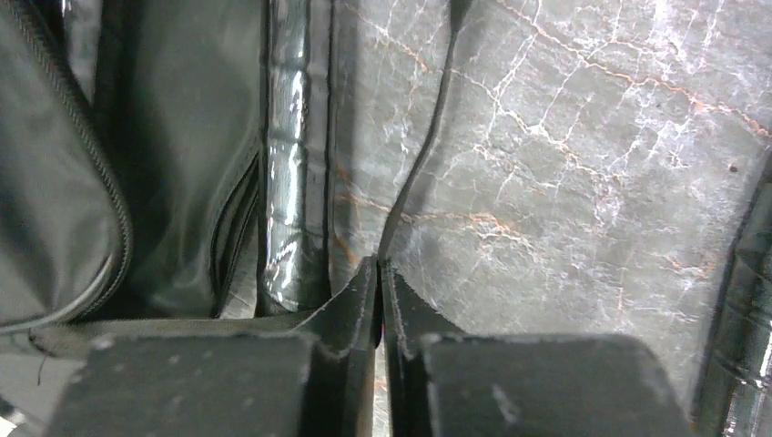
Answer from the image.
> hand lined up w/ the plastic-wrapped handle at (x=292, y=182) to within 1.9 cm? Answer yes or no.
no
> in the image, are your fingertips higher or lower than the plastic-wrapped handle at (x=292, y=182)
lower
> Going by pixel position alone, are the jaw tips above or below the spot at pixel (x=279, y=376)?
above
